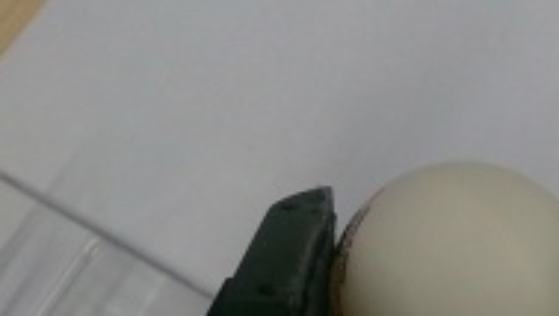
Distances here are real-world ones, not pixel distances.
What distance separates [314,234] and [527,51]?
22.9 cm

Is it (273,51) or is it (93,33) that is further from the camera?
(93,33)

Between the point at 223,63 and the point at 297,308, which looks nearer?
the point at 297,308

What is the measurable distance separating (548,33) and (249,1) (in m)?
0.155

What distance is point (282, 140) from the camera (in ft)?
1.018

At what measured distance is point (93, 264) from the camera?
1.035 feet

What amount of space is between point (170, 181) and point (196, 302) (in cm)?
6.4

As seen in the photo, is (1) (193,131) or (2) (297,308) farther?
(1) (193,131)

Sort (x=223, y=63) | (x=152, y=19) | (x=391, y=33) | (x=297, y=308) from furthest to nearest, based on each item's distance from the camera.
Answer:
(x=152, y=19) > (x=223, y=63) > (x=391, y=33) > (x=297, y=308)

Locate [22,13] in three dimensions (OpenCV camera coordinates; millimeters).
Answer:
(-152, -87, 432)

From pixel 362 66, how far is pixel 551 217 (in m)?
0.233

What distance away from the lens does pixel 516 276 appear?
0.257 ft

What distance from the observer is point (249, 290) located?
7.5 centimetres

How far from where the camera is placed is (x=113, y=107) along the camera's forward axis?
35.3 cm

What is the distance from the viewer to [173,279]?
11.72 inches

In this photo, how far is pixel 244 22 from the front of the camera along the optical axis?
1.139 feet

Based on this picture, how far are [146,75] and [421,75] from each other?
14.5cm

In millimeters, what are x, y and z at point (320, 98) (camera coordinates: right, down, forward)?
(21, -28, 312)

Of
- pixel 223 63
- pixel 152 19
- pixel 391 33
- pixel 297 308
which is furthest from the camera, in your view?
pixel 152 19

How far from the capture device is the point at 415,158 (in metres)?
0.282

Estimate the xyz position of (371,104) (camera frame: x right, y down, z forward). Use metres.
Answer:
(0.043, -0.025, 0.301)

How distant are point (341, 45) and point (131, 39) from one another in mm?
118

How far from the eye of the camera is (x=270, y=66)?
1.084ft
